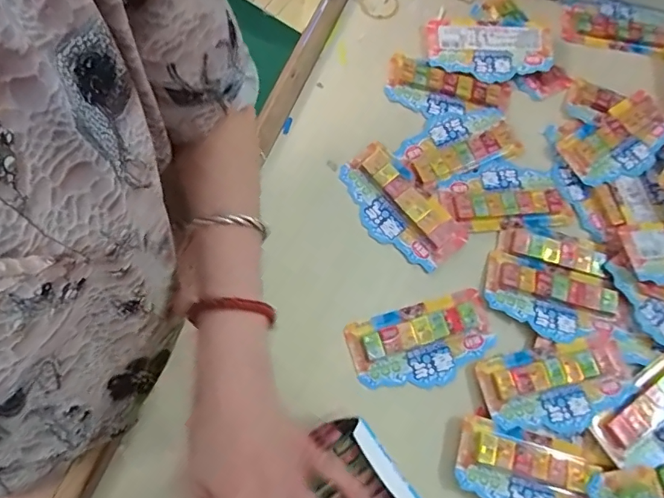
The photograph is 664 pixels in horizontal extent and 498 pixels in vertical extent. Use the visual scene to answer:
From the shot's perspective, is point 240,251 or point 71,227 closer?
point 71,227

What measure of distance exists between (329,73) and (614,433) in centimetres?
46.7

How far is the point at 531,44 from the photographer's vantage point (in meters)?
0.575

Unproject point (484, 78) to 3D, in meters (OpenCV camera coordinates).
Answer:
(0.178, -0.200, 0.572)

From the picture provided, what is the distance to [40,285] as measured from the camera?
0.220 metres

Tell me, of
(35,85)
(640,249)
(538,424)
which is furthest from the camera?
(640,249)

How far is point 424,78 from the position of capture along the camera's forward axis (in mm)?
560

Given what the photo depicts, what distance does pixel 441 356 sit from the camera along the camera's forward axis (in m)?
0.480

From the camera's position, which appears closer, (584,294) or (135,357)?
(135,357)

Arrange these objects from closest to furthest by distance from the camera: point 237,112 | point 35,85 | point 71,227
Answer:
1. point 35,85
2. point 71,227
3. point 237,112

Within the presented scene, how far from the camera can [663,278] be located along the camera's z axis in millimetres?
507

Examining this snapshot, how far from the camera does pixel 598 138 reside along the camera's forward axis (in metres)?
0.547

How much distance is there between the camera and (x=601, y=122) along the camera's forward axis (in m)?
0.562

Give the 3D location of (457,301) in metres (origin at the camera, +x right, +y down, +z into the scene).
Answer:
(0.127, 0.053, 0.494)

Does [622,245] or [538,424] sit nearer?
[538,424]

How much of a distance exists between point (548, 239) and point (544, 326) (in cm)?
9.4

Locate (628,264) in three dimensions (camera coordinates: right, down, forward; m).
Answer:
(0.305, 0.016, 0.512)

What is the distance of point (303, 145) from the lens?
524mm

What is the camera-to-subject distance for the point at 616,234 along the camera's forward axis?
1.724ft

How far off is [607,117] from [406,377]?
0.377 meters

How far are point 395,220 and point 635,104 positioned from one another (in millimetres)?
317

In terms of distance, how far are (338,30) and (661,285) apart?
0.447 meters

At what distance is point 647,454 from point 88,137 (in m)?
0.523
